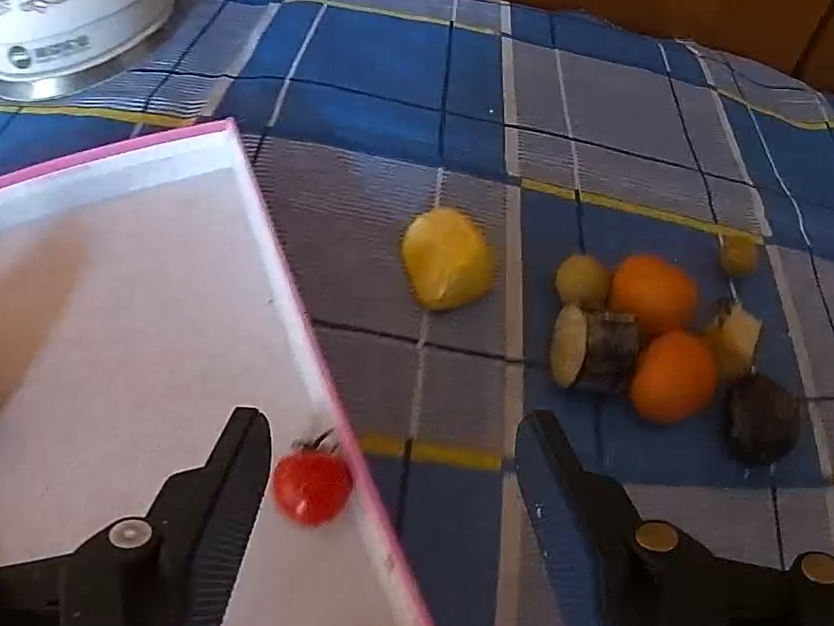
Query: If you slide a card upward over the picture from the bottom, which of the yellow fruit seen at (448, 260) or the tomato seen at (313, 486) disappears sooner?
Result: The tomato
Query: If you listed the objects in the order a Hebrew reader scans a line, which comes first, the tomato seen at (313, 486) or the yellow fruit seen at (448, 260)?
Result: The yellow fruit
Query: If a cloth is pulled across the picture starting from the left edge, which gets covered first: the yellow fruit seen at (448, 260) or the tomato seen at (313, 486)?
Result: The tomato
Query: Working up from the photo's lower edge, would the yellow fruit seen at (448, 260) be met sooner than the tomato seen at (313, 486)?
Result: No
